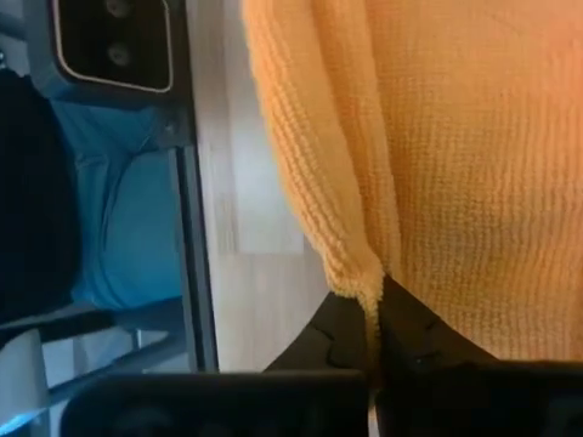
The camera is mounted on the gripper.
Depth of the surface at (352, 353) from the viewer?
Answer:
The camera is 0.063m from the surface at (352, 353).
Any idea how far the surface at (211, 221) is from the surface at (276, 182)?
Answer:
0.040m
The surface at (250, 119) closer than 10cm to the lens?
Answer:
no
